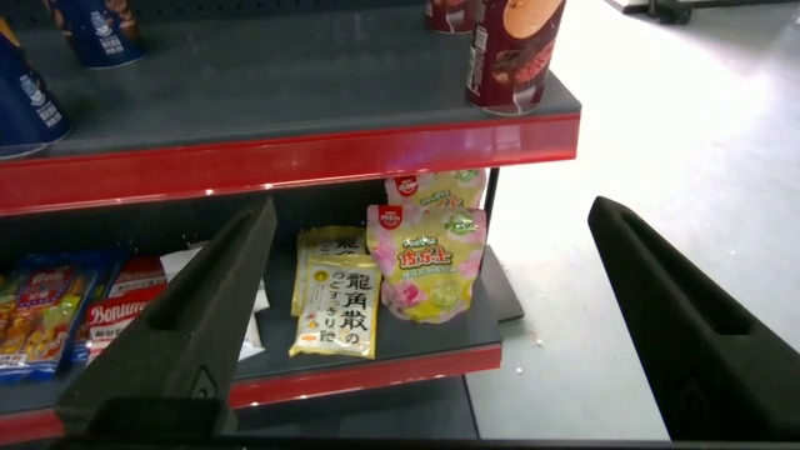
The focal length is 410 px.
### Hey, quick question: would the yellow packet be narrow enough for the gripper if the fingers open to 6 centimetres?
no

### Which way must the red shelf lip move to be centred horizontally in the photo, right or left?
right

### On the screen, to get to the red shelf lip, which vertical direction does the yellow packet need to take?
up

